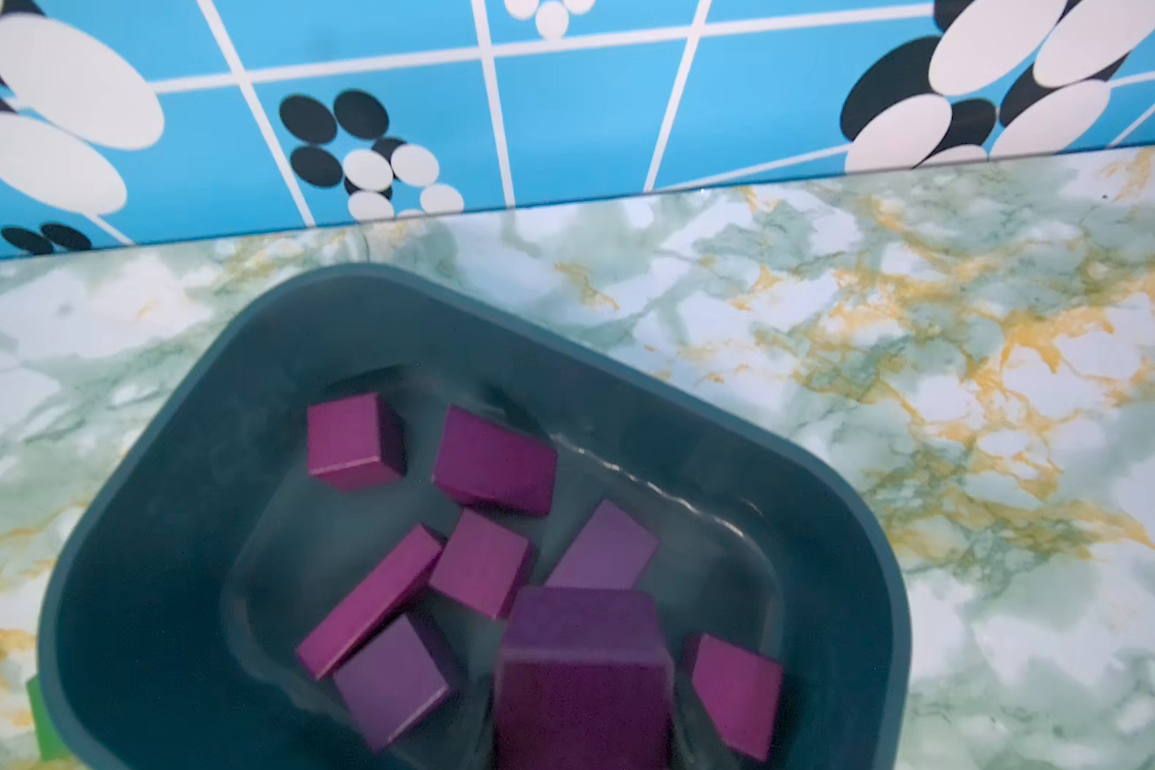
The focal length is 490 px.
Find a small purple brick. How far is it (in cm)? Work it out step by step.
Location: (496, 466)
Edges: (438, 451), (554, 477)
Apparent size = √((554 - 438)² + (477 - 451)²) = 119 px
Physical size ≈ 5.2 cm
Distance from the camera = focal length × physical size / apparent size = 490 × 5.2 / 119 = 21.4 cm
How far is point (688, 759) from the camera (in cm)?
6.6
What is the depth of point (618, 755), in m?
0.077
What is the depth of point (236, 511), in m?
0.201
